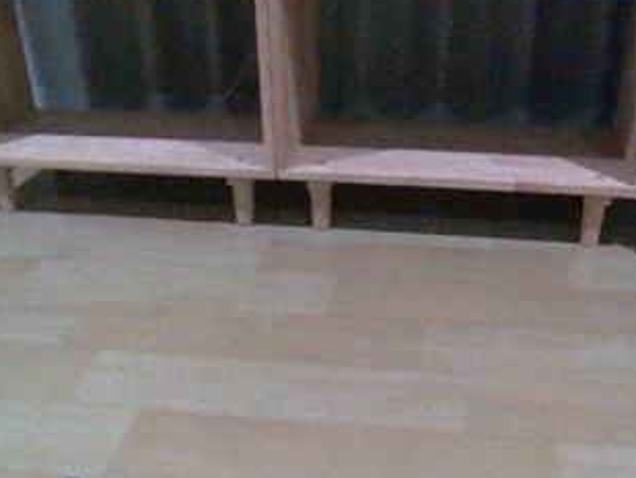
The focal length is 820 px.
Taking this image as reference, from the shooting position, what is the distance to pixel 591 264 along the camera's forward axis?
1.249 metres

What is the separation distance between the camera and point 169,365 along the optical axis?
1.032 metres

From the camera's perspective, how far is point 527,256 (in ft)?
4.186

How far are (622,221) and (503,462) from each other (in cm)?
67.6

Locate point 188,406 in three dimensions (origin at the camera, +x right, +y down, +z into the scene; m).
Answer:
(-0.152, 0.198, 0.958)

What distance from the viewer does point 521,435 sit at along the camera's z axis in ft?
2.949

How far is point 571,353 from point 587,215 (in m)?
0.354

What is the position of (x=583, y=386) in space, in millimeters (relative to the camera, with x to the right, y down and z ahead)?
(324, 179, 975)

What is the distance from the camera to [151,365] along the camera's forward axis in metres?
1.033

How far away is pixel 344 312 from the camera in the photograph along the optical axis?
1.138m

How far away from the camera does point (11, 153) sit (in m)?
1.506

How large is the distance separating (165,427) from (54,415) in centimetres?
13.5

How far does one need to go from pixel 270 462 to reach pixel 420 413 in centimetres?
18.7

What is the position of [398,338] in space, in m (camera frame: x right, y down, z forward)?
(0.106, 0.132, 1.072)

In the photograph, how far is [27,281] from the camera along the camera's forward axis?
48.93 inches

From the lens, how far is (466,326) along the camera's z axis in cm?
110.0
